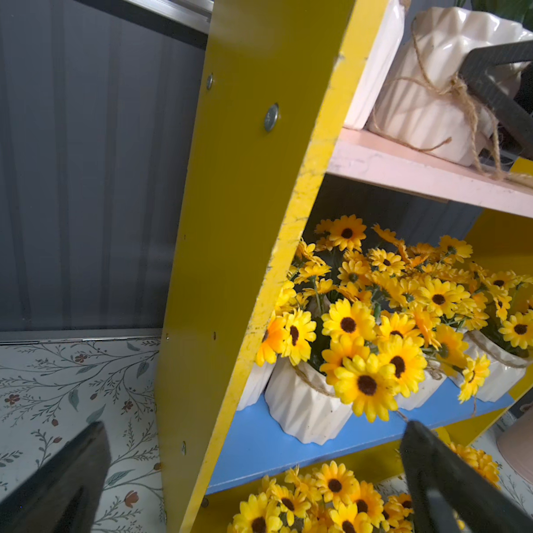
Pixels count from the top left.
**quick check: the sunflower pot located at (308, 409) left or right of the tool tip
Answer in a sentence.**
To center on the sunflower pot located at (308, 409), the arm must translate right.

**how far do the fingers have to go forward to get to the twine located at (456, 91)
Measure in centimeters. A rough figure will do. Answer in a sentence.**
Along where the gripper points, the separation between its tips and the twine located at (456, 91) is 16 centimeters.

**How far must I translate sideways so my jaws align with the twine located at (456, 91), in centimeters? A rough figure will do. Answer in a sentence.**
Taken left-right from the claw, the twine located at (456, 91) is located 13 centimeters right.

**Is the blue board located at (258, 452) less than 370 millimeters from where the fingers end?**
yes

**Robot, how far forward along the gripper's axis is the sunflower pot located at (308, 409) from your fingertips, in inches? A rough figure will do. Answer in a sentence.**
Along the gripper's pointing direction, the sunflower pot located at (308, 409) lies ahead of the fingertips by 5 inches.

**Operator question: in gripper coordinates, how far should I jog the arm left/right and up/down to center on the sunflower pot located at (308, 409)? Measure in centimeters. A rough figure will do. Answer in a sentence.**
To line the gripper up with the sunflower pot located at (308, 409) in its own frame, it should move 5 centimeters right and 15 centimeters down.

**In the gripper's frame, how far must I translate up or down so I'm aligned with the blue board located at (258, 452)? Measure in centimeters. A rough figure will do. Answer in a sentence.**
In the gripper's own frame, the vertical correction needed to align with the blue board located at (258, 452) is 18 centimeters down.

